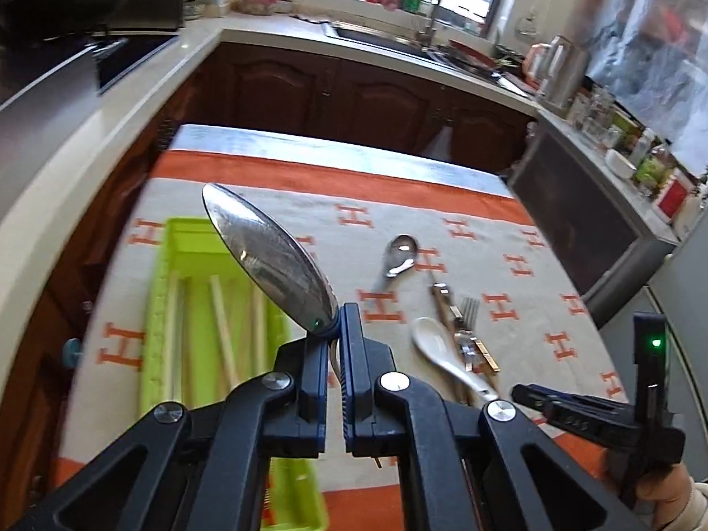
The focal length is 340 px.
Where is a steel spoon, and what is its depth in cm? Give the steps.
Pixel: (267, 257)
Endpoints: (251, 279), (294, 238)
Apparent size = sqrt((294 - 251)^2 + (279 - 238)^2) = 59 px
Physical size: about 2.0 cm
Distance = focal length * physical size / apparent size = 340 * 2.0 / 59 = 11.5 cm
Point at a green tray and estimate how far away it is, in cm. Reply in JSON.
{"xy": [161, 296], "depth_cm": 28.1}
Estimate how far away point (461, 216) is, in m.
0.549
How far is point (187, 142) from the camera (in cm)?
53.7
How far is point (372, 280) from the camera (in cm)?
40.3
